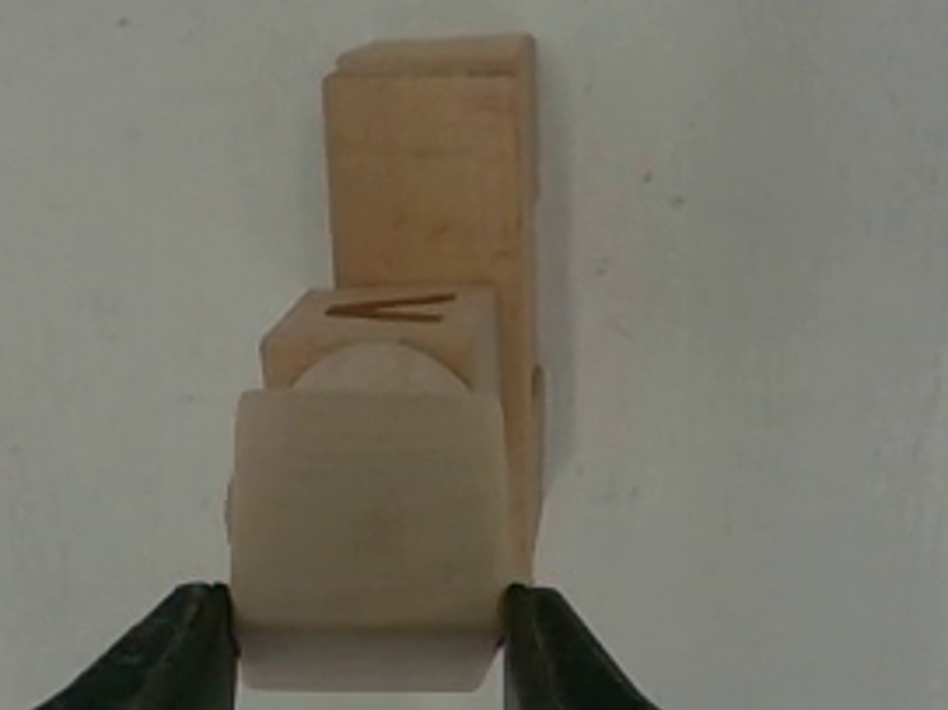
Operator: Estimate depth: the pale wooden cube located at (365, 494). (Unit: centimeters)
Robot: Approximately 15.3 cm.
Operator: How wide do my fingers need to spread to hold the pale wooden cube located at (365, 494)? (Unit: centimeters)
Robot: Approximately 3.0 cm.
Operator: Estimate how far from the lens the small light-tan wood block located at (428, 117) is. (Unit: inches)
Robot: Approximately 7.9 in.
